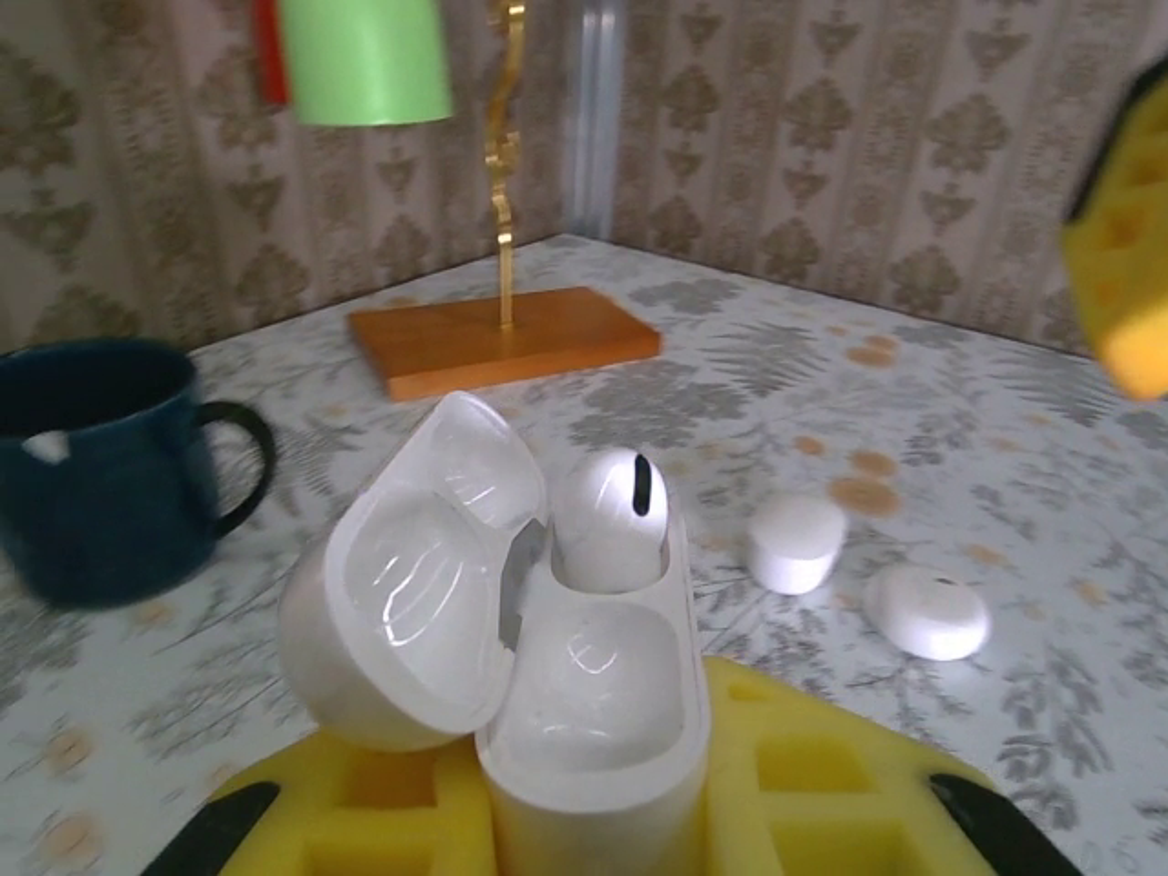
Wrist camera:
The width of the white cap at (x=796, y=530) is 1.7 inches.
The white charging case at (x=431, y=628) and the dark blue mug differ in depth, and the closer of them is the white charging case.
